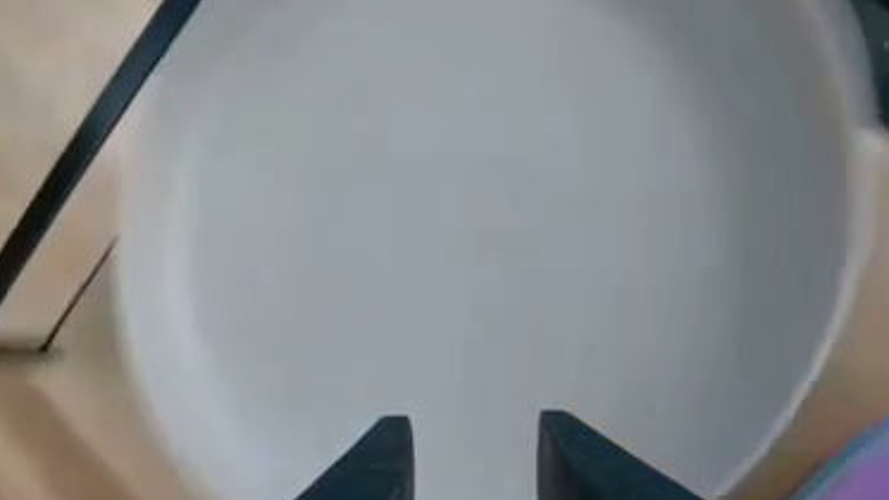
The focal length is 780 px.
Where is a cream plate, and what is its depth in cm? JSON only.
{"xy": [496, 220], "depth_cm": 21.3}
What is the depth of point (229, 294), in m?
0.227
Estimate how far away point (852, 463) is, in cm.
14.5
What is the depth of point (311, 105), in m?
0.222
